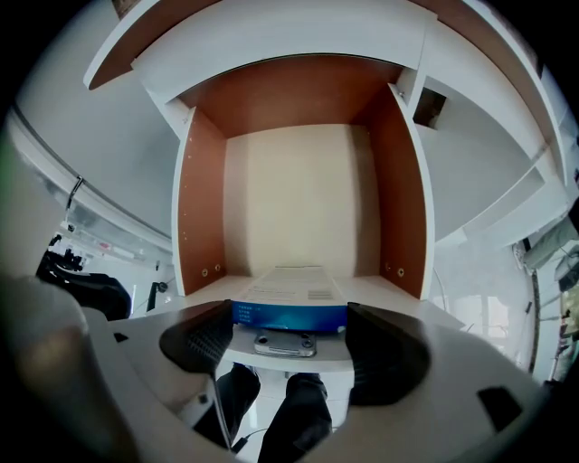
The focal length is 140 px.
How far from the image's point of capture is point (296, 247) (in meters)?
0.22

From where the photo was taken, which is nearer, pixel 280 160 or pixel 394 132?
pixel 394 132

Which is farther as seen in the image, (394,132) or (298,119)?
(298,119)

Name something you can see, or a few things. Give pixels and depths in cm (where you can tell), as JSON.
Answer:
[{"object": "metal handle", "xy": [284, 344]}, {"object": "drawer", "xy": [204, 199], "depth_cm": 17.5}]

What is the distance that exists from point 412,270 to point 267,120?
324mm

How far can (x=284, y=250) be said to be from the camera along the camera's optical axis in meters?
0.22

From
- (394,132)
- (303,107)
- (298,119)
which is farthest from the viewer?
(298,119)

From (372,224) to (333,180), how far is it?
0.10m

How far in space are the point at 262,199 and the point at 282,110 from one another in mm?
161

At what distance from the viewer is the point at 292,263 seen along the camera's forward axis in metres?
0.22

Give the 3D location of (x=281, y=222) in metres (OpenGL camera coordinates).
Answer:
(-0.013, 0.016, -0.221)

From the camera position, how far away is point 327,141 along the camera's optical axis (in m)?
0.21

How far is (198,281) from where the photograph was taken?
0.515 ft

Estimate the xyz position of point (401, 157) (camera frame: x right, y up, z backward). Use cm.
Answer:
(14.7, 9.9, -13.6)

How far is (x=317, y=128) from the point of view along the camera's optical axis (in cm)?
21.6

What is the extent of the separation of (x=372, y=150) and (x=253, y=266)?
301mm

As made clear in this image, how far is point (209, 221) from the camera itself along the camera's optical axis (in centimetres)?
19.0

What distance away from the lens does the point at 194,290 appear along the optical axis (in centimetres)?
14.6
